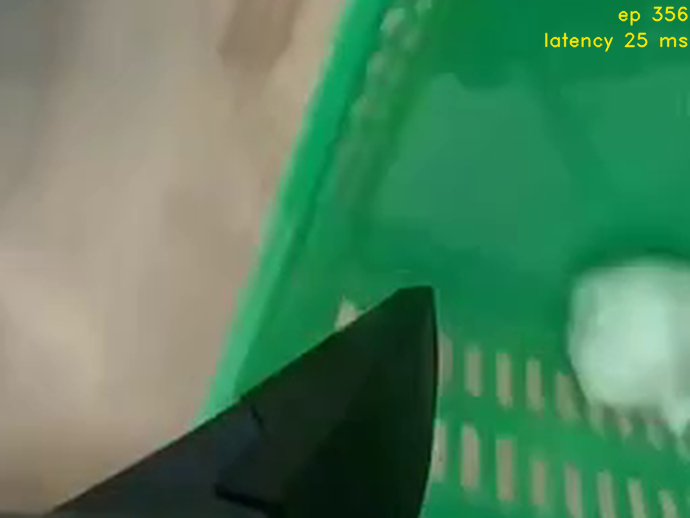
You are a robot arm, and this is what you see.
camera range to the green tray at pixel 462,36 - 16.6 centimetres
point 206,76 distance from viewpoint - 17.5 centimetres
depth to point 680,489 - 17.1 centimetres
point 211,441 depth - 6.9 centimetres
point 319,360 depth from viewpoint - 8.3 centimetres
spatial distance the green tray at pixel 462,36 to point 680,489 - 10.1 centimetres
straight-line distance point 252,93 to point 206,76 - 0.9 centimetres
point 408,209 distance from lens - 18.3 centimetres
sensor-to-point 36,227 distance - 19.3 centimetres
